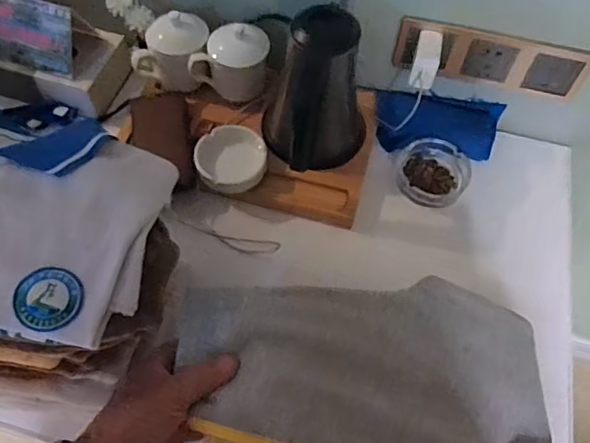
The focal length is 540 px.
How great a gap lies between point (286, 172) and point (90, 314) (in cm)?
39.1

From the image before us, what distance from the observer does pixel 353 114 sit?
76.5cm

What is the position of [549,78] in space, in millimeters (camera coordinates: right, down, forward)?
(352, -198, 753)

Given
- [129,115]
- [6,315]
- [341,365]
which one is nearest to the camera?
[6,315]

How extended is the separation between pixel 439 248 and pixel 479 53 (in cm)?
27.7

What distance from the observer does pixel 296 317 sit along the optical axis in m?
0.517

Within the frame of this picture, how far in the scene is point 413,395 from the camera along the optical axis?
493 millimetres

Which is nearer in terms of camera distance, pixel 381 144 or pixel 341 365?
pixel 341 365

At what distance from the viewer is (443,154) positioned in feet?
2.663

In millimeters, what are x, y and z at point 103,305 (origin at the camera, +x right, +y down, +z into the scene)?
(-157, 69, 443)

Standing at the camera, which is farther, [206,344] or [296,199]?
[296,199]

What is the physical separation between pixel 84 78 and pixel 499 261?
2.142ft

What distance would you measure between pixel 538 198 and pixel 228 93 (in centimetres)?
47.6

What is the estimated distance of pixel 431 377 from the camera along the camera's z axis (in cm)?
50.6

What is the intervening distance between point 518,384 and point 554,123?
1.677 ft

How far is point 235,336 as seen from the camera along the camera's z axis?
0.501 meters

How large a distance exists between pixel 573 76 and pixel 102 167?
0.628 m

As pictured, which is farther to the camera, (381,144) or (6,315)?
(381,144)

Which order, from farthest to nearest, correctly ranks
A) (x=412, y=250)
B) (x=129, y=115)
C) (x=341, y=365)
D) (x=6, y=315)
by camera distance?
(x=129, y=115), (x=412, y=250), (x=341, y=365), (x=6, y=315)

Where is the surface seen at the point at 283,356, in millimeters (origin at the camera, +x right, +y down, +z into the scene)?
(-10, 122, 493)

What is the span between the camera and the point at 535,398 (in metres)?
0.519

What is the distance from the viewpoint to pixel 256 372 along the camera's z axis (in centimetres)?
48.3

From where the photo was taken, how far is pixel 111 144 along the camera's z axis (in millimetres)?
528
